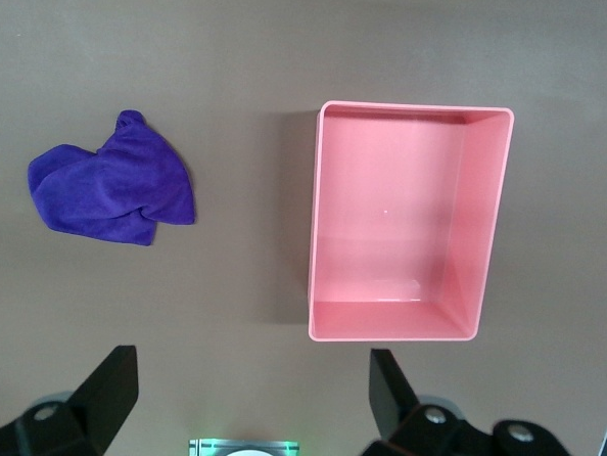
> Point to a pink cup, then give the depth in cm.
This photo doesn't show any pink cup.
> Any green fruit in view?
no
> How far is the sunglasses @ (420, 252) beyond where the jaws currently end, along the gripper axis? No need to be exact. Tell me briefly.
I don't see any sunglasses in this image.
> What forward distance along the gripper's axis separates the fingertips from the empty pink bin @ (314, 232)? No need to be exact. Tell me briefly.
Approximately 35 centimetres.
